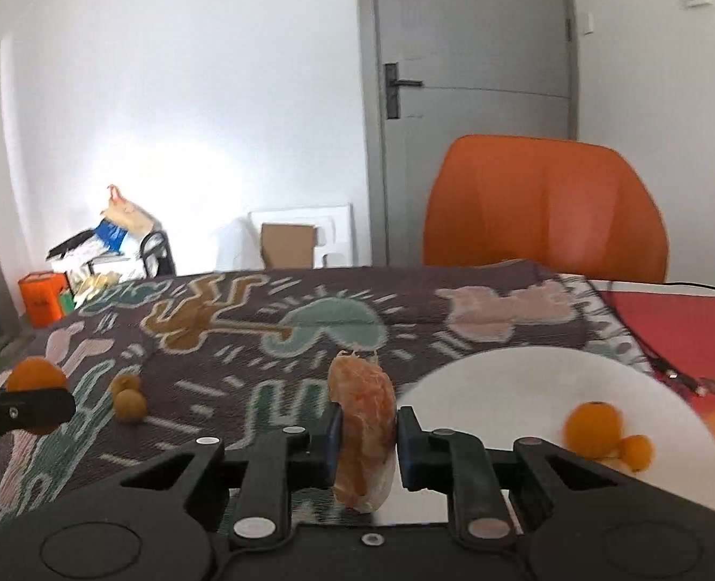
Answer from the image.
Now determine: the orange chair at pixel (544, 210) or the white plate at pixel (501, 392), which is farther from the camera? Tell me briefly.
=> The orange chair is the more distant one.
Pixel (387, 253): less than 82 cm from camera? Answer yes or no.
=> No
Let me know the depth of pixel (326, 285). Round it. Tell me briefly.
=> Approximately 46 cm.
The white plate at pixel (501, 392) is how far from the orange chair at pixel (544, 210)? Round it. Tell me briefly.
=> Looks like 56 cm.
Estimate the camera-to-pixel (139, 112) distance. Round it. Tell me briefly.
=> The camera is 158 cm from pixel (139, 112).
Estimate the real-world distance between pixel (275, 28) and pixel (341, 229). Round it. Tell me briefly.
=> Roughly 94 cm.
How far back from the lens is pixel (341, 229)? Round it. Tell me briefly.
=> It's 170 cm away.
